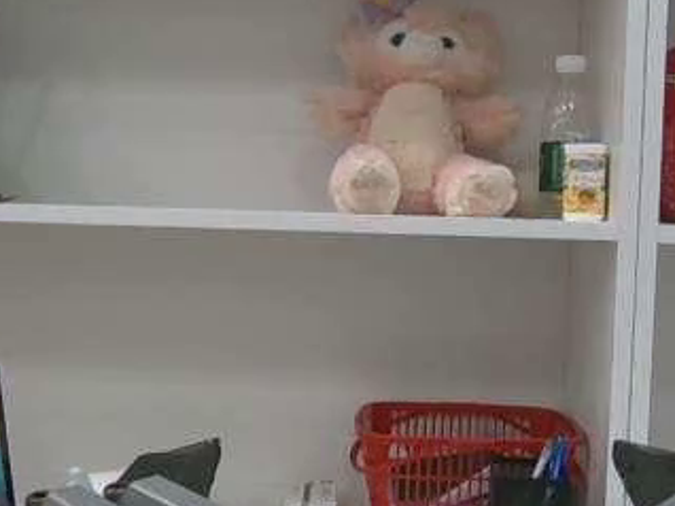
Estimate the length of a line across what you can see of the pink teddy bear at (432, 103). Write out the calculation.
True size: about 21.5 cm
Opposite edges: (319, 101), (514, 106)
Size in the image = sqrt((514 - 319)^2 + (106 - 101)^2) = 195 px
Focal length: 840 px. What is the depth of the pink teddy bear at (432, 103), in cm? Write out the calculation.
Distance from the camera = focal length * true size / size in the image = 840 * 21.5 / 195 = 92.6 cm
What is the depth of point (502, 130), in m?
0.916
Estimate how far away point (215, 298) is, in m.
1.043
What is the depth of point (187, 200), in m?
1.040
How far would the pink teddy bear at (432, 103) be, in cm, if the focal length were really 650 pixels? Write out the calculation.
Distance from the camera = focal length * true size / size in the image = 650 * 21.5 / 195 = 71.7 cm
